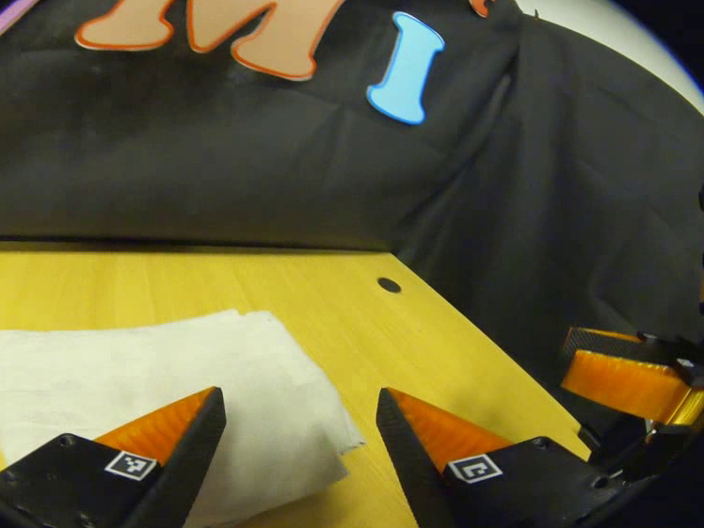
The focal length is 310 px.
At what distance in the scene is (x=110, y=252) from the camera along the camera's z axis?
1.129 ft

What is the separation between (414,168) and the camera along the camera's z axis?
0.59m

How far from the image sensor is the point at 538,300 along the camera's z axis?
587mm

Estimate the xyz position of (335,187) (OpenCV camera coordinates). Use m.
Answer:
(-0.026, -0.151, 0.509)

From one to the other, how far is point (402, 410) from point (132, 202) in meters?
0.40

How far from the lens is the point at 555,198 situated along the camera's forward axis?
532mm

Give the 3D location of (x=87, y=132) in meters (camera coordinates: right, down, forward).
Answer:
(-0.291, -0.177, 0.209)

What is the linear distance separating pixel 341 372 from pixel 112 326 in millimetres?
268

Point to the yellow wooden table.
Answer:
(307,300)

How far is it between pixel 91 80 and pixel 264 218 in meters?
0.35

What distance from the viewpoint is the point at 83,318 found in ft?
0.78

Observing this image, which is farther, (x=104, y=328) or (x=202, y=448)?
(x=104, y=328)

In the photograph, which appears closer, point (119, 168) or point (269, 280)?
point (119, 168)

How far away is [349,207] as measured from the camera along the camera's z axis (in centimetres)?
55.3

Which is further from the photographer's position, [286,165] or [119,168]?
[286,165]

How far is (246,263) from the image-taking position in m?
0.47

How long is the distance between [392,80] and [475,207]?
1.232ft

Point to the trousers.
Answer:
[156, 394]

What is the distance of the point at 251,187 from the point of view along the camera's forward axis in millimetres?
414
